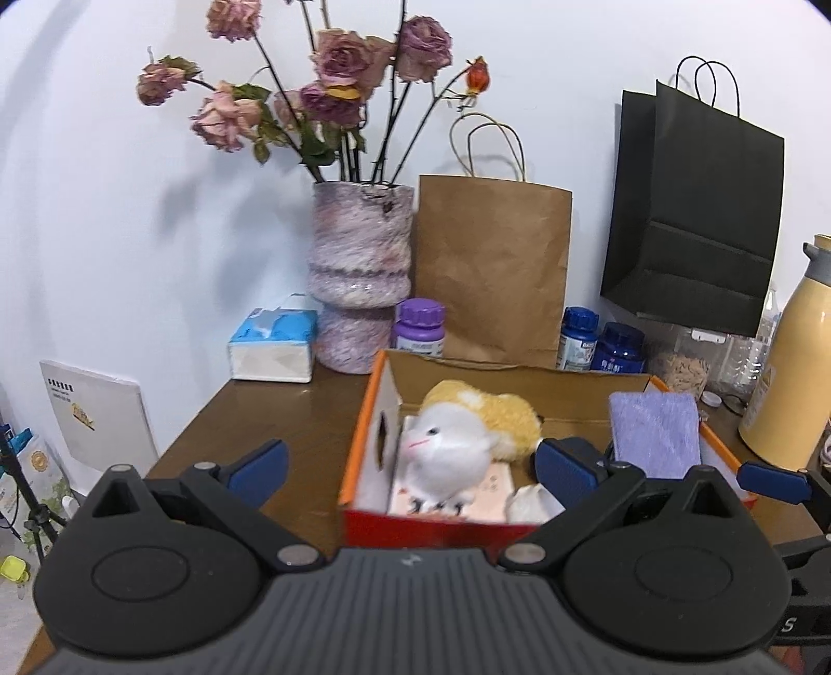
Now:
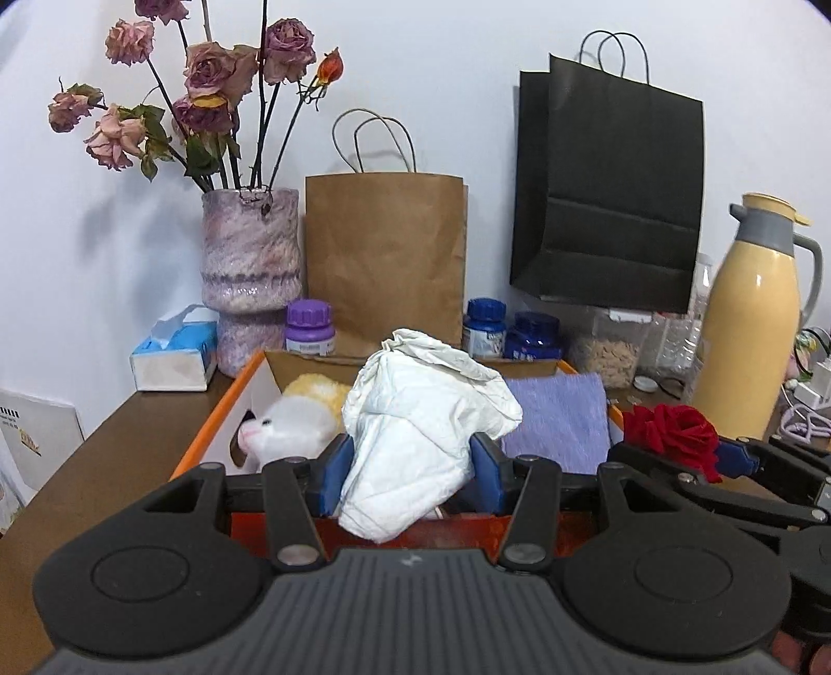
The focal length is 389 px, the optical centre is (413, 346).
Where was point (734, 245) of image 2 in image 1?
[803, 282]
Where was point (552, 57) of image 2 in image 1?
[658, 84]
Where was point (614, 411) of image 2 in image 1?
[704, 428]
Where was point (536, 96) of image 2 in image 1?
[638, 118]
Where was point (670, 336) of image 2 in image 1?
[735, 354]
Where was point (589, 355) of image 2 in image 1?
[668, 369]
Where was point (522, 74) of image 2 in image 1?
[625, 93]
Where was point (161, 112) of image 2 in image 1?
[267, 93]
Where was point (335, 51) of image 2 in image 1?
[480, 60]
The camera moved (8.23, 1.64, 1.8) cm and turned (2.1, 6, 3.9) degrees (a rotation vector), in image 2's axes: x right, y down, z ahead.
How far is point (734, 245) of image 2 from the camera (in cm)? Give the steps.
Match in image 1: (803, 282)
Lens distortion: too large to triangulate
Depth ≈ 33.5 cm
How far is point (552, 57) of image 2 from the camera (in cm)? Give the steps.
Match in image 1: (658, 84)
Lens distortion: too large to triangulate
Depth ≈ 36.2 cm
